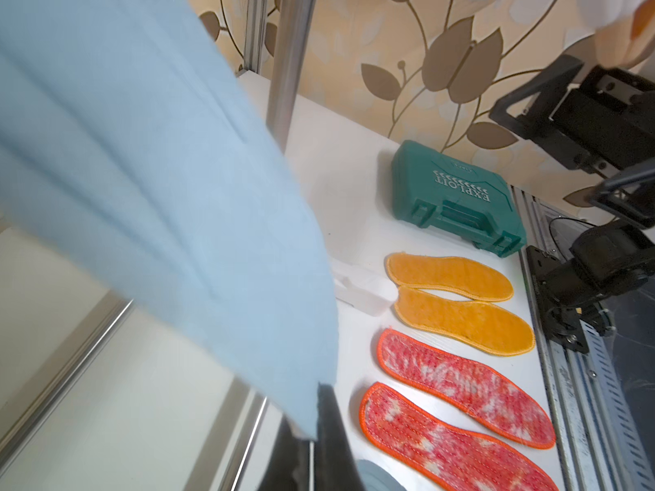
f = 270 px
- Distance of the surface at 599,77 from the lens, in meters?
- I'd estimate 0.242 m.
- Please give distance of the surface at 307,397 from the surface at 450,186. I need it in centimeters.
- The distance is about 52.4 cm.
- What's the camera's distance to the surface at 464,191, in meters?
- Approximately 0.533 m.
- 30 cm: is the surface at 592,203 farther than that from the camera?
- no
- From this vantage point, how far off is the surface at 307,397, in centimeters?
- Roughly 8.0 cm.
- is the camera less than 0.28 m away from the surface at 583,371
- no
